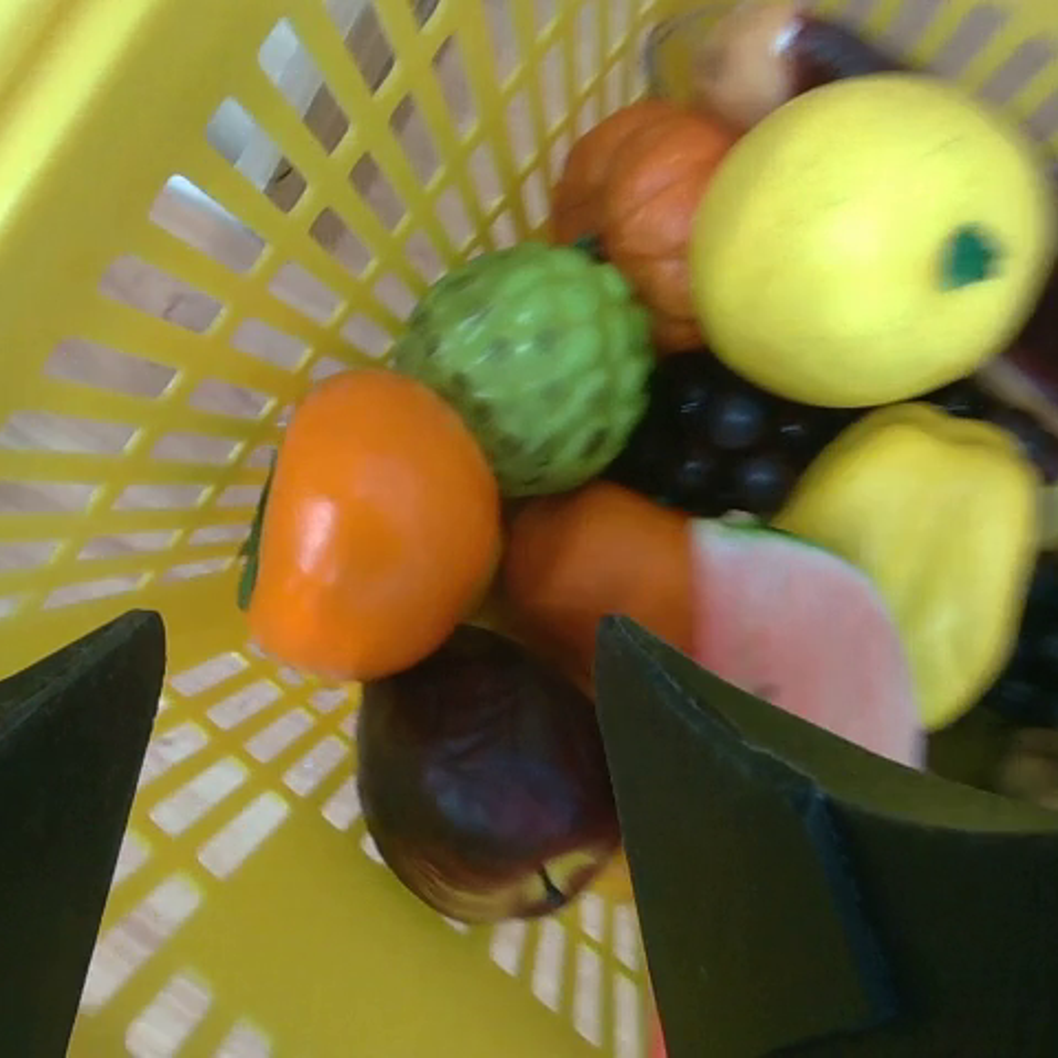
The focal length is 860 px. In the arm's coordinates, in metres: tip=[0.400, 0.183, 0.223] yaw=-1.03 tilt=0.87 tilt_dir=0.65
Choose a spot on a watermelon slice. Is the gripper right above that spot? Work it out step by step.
Watermelon slice: pixel (794, 627)
Where the gripper would land: (420, 603)
Offset right in the image ~ 0.085 m
Offset up in the image ~ -0.003 m
Image right, in the arm's axes = (cos(yaw), sin(yaw)) = (cos(-1.03), sin(-1.03)) = (0.515, -0.857)
Image up, in the arm's axes = (-sin(yaw), cos(yaw)) = (0.857, 0.515)
Move = offset right * image right + offset up * image up = 0.085 * (0.515, -0.857) + (-0.003) * (0.857, 0.515) = (0.041, -0.074) m
Goal = tip + move = (0.400, 0.183) + (0.041, -0.074) = (0.441, 0.109) m
Distance to move = sqrt(0.041**2 + (-0.074)**2) = 0.085 m
Lined up (within 0.02 m)? 0.085 >= 0.02, so no
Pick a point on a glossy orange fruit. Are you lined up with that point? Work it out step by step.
Glossy orange fruit: pixel (382, 516)
Where the gripper would land: (420, 603)
Offset right in the image ~ -0.007 m
Offset up in the image ~ 0.022 m
Image right, in the arm's axes = (cos(yaw), sin(yaw)) = (cos(-1.03), sin(-1.03)) = (0.515, -0.857)
Image up, in the arm's axes = (-sin(yaw), cos(yaw)) = (0.857, 0.515)
Move = offset right * image right + offset up * image up = -0.007 * (0.515, -0.857) + 0.022 * (0.857, 0.515) = (0.015, 0.017) m
Goal = tip + move = (0.400, 0.183) + (0.015, 0.017) = (0.415, 0.200) m
Distance to move = sqrt(0.015**2 + 0.017**2) = 0.023 m
Lined up (within 0.02 m)? 0.023 >= 0.02, so no
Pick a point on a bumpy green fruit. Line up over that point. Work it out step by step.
Bumpy green fruit: pixel (530, 336)
Where the gripper would land: (420, 603)
Offset right in the image ~ 0.027 m
Offset up in the image ~ 0.070 m
Image right, in the arm's axes = (cos(yaw), sin(yaw)) = (cos(-1.03), sin(-1.03)) = (0.515, -0.857)
Image up, in the arm's axes = (-sin(yaw), cos(yaw)) = (0.857, 0.515)
Move = offset right * image right + offset up * image up = 0.027 * (0.515, -0.857) + 0.070 * (0.857, 0.515) = (0.074, 0.013) m
Goal = tip + move = (0.400, 0.183) + (0.074, 0.013) = (0.474, 0.196) m
Distance to move = sqrt(0.074**2 + 0.013**2) = 0.075 m
Lined up before moving (within 0.02 m)? 0.075 >= 0.02, so no
